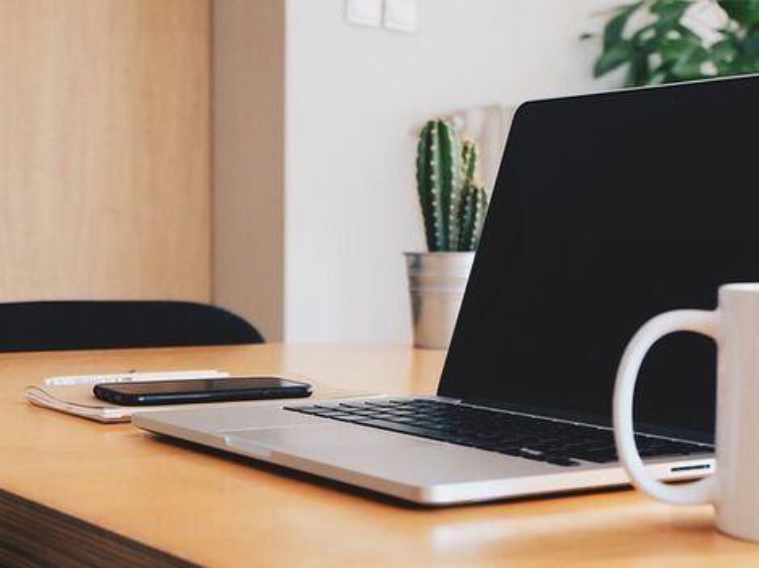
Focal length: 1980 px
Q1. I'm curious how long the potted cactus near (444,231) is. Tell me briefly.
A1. close to 0.20 m

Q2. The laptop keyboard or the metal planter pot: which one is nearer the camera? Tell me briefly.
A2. The laptop keyboard is in front.

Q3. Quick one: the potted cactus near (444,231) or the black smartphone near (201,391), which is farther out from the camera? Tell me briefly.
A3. The potted cactus is the more distant one.

